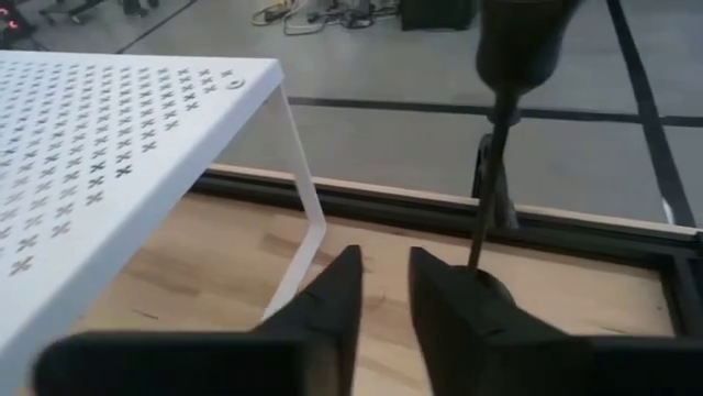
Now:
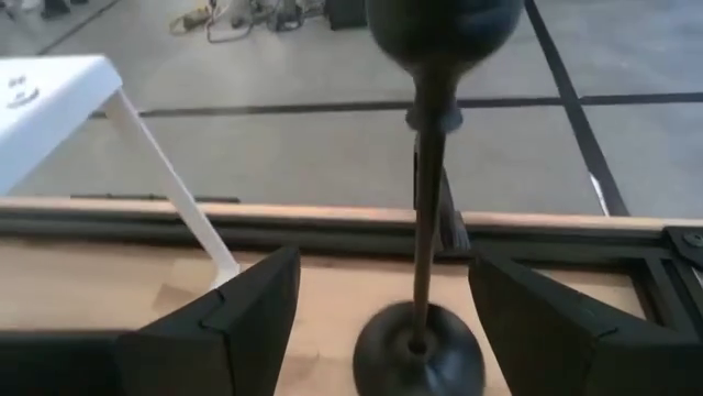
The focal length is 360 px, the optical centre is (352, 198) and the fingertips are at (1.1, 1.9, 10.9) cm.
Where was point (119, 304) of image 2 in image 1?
[231, 243]
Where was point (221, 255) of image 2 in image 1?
[315, 216]
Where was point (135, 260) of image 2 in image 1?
[244, 213]
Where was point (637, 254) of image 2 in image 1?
[667, 252]
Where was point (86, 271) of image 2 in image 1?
[206, 216]
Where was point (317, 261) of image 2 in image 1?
[389, 229]
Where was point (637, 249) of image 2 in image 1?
[668, 248]
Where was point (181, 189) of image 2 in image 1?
[303, 160]
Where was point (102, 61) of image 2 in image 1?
[276, 63]
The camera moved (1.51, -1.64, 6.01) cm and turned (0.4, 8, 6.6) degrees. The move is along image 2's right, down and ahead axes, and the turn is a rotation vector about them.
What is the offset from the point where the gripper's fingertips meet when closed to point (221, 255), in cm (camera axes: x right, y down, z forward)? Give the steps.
In image 1: (315, 216)
Lens distortion: small
With the camera's turn undone = (315, 216) rotated by (-0.4, -8, -6.6) degrees = (266, 226)
Disparity in x = 266 - 221 = 45 px
Pixels from centre = 266 - 352 = -86 px
Depth = (focal length * move right - pixels from centre * move ahead) / disparity = (360 * 1.51 - (-86) * 6.01) / 45 = (543.6 - (-516.86)) / 45 = 1060.46 / 45 = 23.6 cm
Right of the camera = (x - centre x) * depth / focal length = (221 - 352) * 23.6 / 360 = -8.6 cm
Down from the camera = (y - centre y) * depth / focal length = (255 - 198) * 23.6 / 360 = 3.7 cm
From the fingertips = (right, down, depth) - fingertips = (-8.6, 3.7, 23.6) - (1.1, 1.9, 10.9) = (-9.7, 1.8, 12.7) cm
Would closing now pinch that exact spot? no
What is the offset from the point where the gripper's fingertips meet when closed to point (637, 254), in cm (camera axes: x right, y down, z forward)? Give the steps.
In image 1: (667, 252)
Lens distortion: small
With the camera's turn undone = (667, 252) rotated by (-0.4, -8, -6.6) degrees = (591, 219)
Disparity in x = 591 - 637 = -46 px
Pixels from centre = 591 - 352 = 239 px
Depth = (focal length * move right - pixels from centre * move ahead) / disparity = (360 * 1.51 - 239 * 6.01) / (-46) = (543.6 - 1436.39) / (-46) = -892.79 / (-46) = 19.4 cm
Right of the camera ~ 15.5 cm
Down from the camera ~ 3.1 cm
From the fingertips = (right, down, depth) - fingertips = (15.5, 3.1, 19.4) - (1.1, 1.9, 10.9) = (14.4, 1.2, 8.5) cm
Would closing now pinch that exact spot? no
